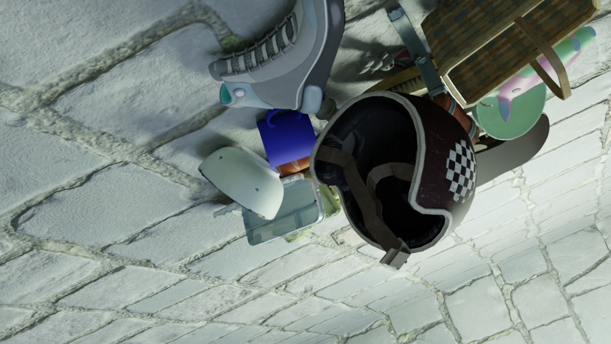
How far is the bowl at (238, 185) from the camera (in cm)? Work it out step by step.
Opposite edges: (204, 159), (277, 212)
Physical span ≈ 15.3 cm
Span in the image = √((277 − 204)² + (212 − 159)²) = 90 px
Focal length ≈ 600 px
Depth = focal length × physical span ÷ span in the image = 600 × 15.3 ÷ 90 = 102.0 cm
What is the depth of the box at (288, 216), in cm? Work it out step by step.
Opposite edges: (243, 222), (319, 193)
Physical span ≈ 16.0 cm
Span in the image = √((319 − 243)² + (222 − 193)²) = 81 px
Depth = focal length × physical span ÷ span in the image = 600 × 16.0 ÷ 81 = 118.5 cm
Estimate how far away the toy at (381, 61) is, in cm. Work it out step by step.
Opposite edges: (356, 68), (412, 61)
Physical span ≈ 9.0 cm
Span in the image = √((412 − 356)² + (68 − 61)²) = 56 px
Depth = focal length × physical span ÷ span in the image = 600 × 9.0 ÷ 56 = 96.4 cm
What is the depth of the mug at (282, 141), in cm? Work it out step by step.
Opposite edges: (275, 109), (292, 161)
Physical span ≈ 9.0 cm
Span in the image = √((292 − 275)² + (161 − 109)²) = 55 px
Depth = focal length × physical span ÷ span in the image = 600 × 9.0 ÷ 55 = 98.2 cm
